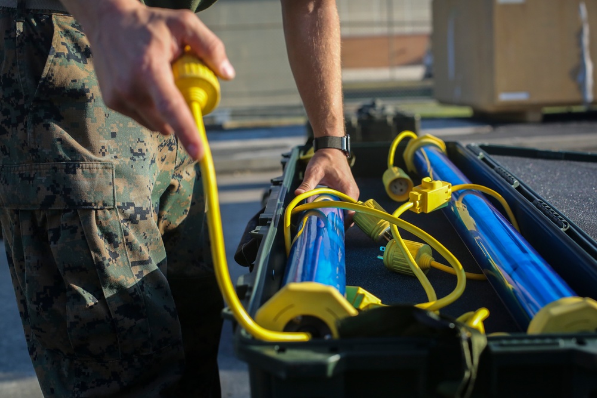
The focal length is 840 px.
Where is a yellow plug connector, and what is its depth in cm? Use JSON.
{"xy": [196, 83], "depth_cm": 99.4}
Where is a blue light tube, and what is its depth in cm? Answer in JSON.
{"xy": [496, 244], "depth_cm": 123.4}
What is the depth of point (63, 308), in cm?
137.8
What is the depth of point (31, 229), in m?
1.36
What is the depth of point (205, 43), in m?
0.99
